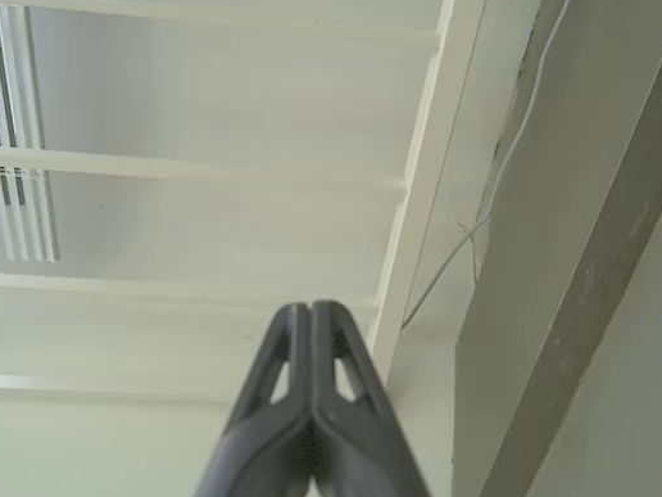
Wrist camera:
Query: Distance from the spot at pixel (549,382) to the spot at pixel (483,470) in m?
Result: 0.193
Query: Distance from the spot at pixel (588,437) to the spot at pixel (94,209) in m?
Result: 0.784
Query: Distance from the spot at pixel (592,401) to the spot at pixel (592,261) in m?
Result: 0.188
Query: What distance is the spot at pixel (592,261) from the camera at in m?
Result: 0.715
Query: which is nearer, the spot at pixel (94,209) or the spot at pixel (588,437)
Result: spot at pixel (588,437)
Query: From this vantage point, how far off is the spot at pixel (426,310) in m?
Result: 1.049
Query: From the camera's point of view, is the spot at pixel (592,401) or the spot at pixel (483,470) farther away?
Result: spot at pixel (483,470)
